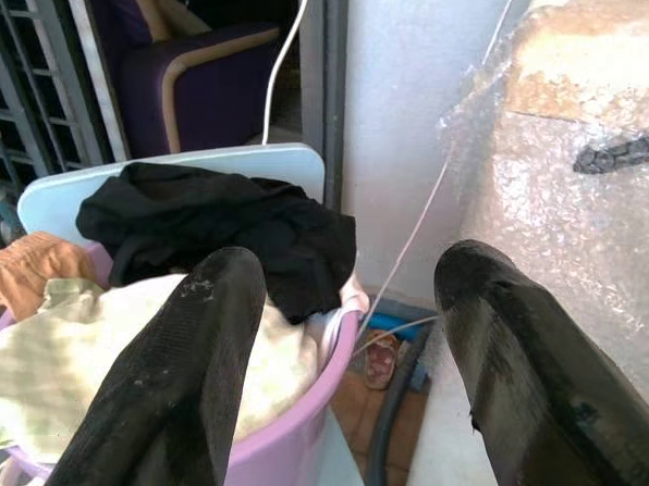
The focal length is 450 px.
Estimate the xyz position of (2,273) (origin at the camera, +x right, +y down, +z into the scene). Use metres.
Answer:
(-0.310, 0.029, 0.423)

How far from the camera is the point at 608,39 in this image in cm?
26.8

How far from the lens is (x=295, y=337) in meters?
0.398

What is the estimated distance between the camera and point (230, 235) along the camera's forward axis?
444 mm

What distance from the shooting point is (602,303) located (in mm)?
315

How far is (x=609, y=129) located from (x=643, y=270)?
0.097 m

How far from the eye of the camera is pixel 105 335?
1.300 feet

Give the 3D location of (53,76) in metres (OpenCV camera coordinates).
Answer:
(-0.708, -0.436, 1.153)

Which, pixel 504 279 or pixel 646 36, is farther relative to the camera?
pixel 646 36

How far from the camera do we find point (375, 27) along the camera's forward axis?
84.5 cm

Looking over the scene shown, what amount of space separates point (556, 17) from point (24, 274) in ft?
1.652

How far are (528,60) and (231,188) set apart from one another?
0.897 ft

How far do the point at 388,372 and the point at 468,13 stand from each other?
2.474ft

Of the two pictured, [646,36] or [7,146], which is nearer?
[646,36]

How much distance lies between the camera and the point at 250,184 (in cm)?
43.7

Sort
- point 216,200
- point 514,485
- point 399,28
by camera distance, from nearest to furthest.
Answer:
point 514,485
point 216,200
point 399,28

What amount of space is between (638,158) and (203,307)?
12.04 inches

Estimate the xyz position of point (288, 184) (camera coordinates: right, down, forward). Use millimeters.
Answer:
(-38, -62, 470)

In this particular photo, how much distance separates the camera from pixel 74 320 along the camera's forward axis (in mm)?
430

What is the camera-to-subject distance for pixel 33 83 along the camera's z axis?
1165 millimetres

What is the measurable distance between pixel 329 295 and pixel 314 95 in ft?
1.992

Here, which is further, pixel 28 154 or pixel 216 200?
pixel 28 154

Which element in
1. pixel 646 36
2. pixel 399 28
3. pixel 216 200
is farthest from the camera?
pixel 399 28
